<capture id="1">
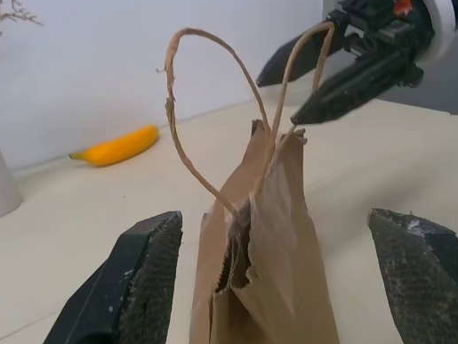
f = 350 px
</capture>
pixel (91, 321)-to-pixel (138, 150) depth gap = 57.6 cm
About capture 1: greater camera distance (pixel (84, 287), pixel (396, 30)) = pixel (396, 30)
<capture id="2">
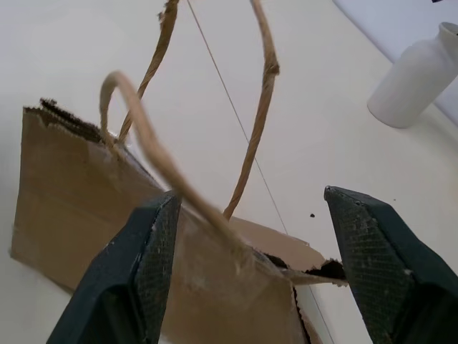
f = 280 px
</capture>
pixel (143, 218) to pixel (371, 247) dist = 6.1 cm
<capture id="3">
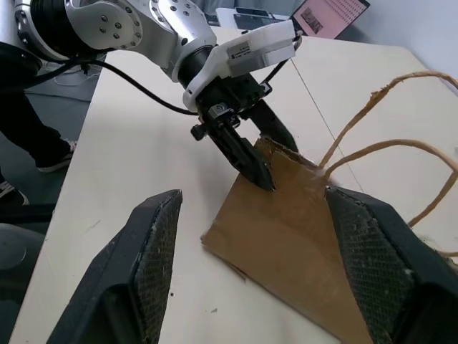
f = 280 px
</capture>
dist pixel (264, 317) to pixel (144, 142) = 25.8 cm
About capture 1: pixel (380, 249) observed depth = 9.3 cm
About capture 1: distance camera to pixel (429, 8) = 20.6 cm
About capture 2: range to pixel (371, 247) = 7.4 cm
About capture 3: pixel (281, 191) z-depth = 23.8 cm
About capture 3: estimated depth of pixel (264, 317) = 26.6 cm
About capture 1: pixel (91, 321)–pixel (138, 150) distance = 59.5 cm
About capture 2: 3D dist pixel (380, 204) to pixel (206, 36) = 48.2 cm
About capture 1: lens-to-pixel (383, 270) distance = 9.2 cm
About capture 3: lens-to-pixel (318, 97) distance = 54.9 cm
